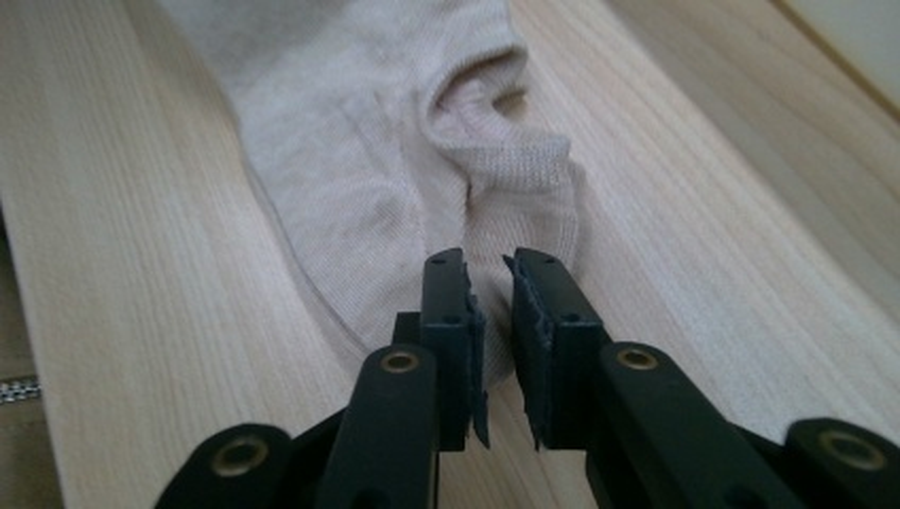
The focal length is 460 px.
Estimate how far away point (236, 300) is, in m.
0.13
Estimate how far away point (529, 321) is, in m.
0.08
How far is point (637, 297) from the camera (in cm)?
11.9
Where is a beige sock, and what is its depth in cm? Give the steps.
Pixel: (404, 174)
Opposite edges: (279, 216), (494, 105)
Apparent size = √((494 - 279)² + (216 - 105)²) = 242 px
Real size ≈ 6.6 cm
Distance = focal length × real size / apparent size = 460 × 6.6 / 242 = 12.5 cm
